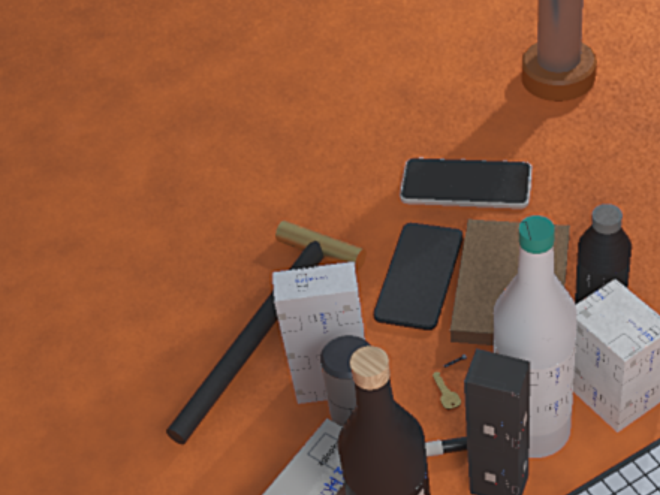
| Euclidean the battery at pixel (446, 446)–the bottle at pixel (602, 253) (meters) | 0.25 |
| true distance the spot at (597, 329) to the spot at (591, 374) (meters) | 0.07 |
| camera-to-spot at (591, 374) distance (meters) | 1.24 |
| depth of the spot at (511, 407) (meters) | 1.09 |
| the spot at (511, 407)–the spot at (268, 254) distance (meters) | 0.47 |
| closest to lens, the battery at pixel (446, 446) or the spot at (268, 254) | battery at pixel (446, 446) |
